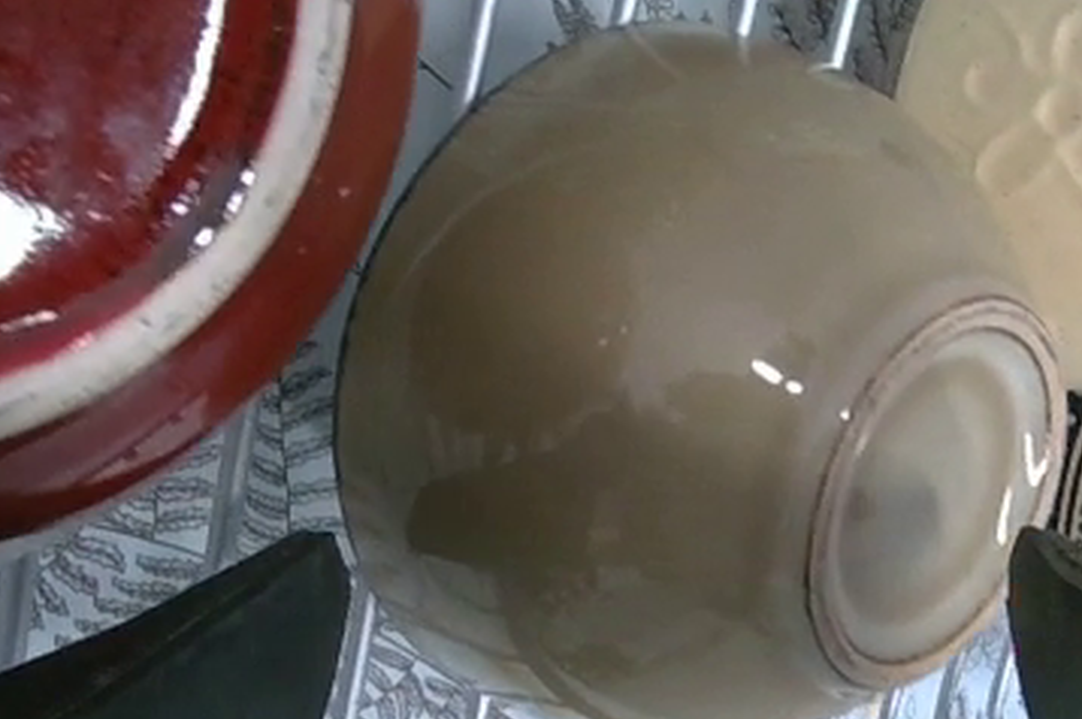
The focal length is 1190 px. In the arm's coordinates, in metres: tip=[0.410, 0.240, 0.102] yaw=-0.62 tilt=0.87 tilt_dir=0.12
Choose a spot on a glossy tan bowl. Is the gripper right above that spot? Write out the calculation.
Glossy tan bowl: pixel (699, 376)
Where the gripper would land: (673, 555)
Gap right in the picture ≈ -0.002 m
Gap up in the picture ≈ 0.025 m
Picture right, in the arm's axes = (cos(yaw), sin(yaw)) = (cos(-0.62), sin(-0.62)) = (0.814, -0.581)
Picture up, in the arm's axes = (-sin(yaw), cos(yaw)) = (0.581, 0.814)
Move = gap right × picture right + gap up × picture up = -0.002 × (0.814, -0.581) + 0.025 × (0.581, 0.814) = (0.013, 0.022) m
Target = tip + move = (0.410, 0.240) + (0.013, 0.022) = (0.423, 0.262) m
Length of the move = √(0.013² + 0.022²) = 0.026 m
Lined up (within 0.02 m)? 0.026 ≥ 0.02, so no
